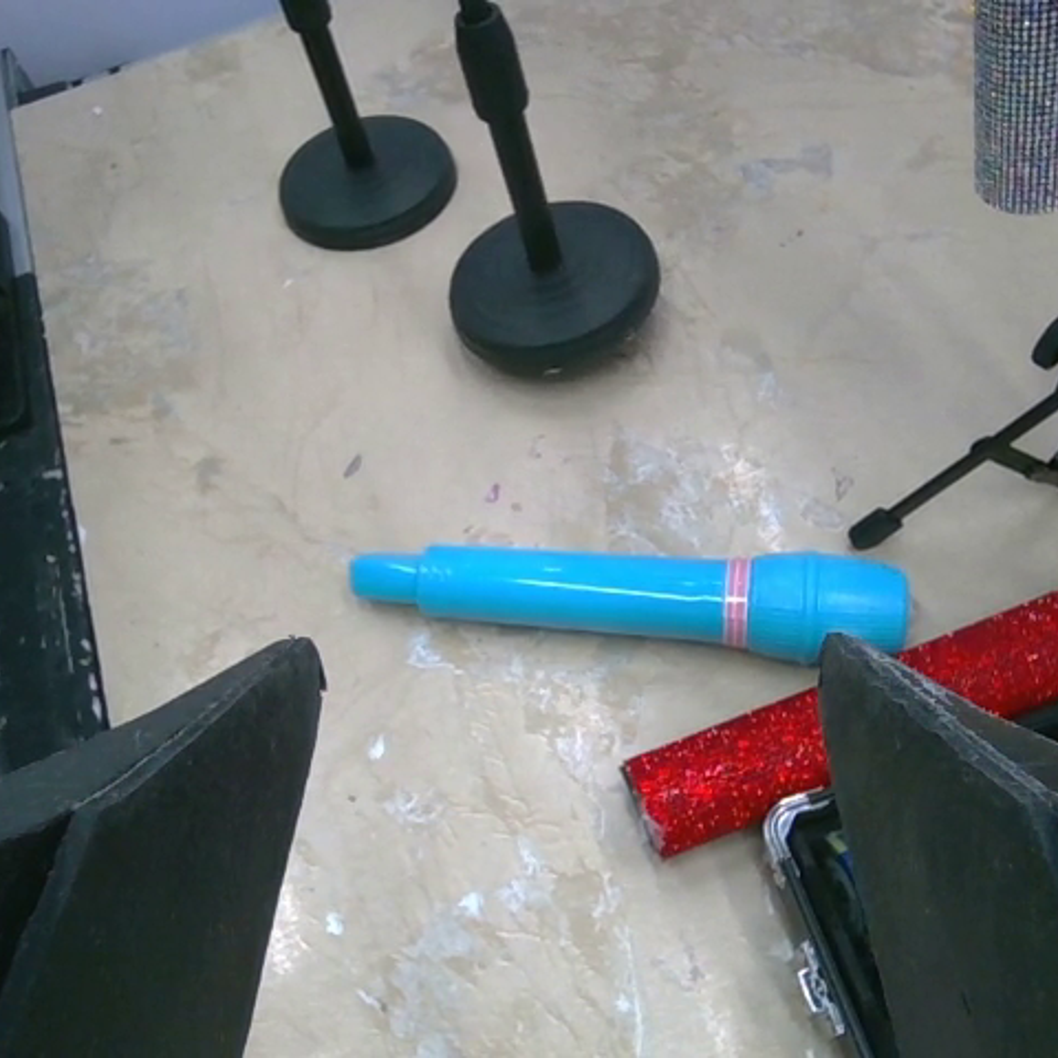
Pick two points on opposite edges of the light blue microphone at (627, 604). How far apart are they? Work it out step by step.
Real span: about 22.7 cm
Endpoints: (363, 598), (906, 611)
Apparent span = sqrt((906 - 363)^2 + (611 - 598)^2) = 543 px
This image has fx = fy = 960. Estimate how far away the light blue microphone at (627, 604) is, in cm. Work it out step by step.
Depth = focal length * real span / apparent span = 960 * 22.7 / 543 = 40.1 cm
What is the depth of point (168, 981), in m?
0.094
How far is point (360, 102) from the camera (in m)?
0.640
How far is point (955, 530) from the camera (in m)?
0.423
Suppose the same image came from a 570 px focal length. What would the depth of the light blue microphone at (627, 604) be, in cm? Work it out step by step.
Depth = focal length * real span / apparent span = 570 * 22.7 / 543 = 23.8 cm
